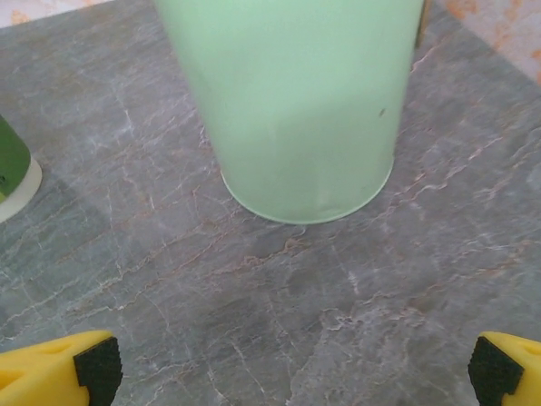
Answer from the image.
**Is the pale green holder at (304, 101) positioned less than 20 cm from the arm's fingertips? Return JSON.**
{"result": true}

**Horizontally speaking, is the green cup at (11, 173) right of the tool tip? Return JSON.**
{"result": false}

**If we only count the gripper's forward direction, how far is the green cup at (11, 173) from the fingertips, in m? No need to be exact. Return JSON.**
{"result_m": 0.12}

